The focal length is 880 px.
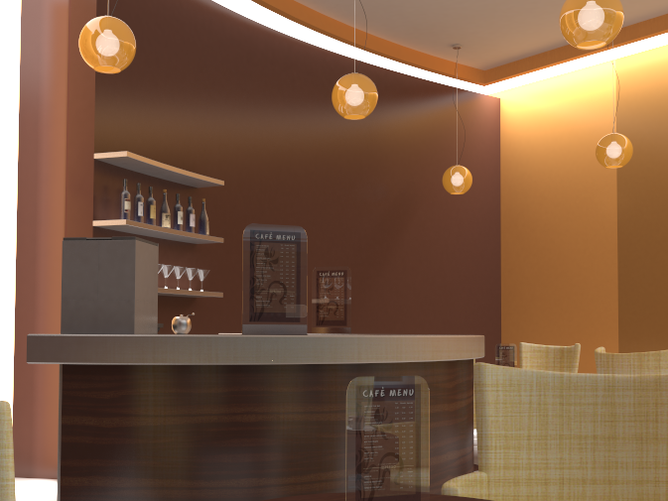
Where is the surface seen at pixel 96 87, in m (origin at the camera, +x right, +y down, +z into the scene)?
(-1.57, -1.08, 5.84)

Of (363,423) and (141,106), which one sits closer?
(363,423)

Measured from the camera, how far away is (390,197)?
29.6ft

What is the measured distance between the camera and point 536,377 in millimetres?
2852

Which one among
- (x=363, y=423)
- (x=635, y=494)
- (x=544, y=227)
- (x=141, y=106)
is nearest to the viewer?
(x=363, y=423)

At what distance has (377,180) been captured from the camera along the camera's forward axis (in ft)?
29.2

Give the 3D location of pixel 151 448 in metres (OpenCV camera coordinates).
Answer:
(-0.62, 0.67, 2.93)

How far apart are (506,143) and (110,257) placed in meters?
7.69

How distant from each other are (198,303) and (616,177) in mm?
4561

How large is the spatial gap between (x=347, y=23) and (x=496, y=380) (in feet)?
20.0

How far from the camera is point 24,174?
264 inches

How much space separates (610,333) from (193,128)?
185 inches

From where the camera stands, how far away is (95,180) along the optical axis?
579cm

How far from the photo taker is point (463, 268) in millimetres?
9677

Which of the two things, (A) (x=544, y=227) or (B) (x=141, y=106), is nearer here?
(B) (x=141, y=106)

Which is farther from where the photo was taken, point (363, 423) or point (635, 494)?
point (635, 494)

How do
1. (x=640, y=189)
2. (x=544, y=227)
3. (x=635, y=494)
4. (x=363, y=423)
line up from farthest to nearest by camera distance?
(x=544, y=227)
(x=640, y=189)
(x=635, y=494)
(x=363, y=423)

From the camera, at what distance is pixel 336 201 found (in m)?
8.46

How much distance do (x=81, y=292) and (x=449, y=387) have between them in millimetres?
1531

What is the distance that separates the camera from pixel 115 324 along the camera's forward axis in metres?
3.02

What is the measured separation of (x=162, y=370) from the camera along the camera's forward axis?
2955 mm

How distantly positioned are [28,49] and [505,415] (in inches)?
211

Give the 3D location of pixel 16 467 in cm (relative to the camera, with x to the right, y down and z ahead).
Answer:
(-240, 164, 651)
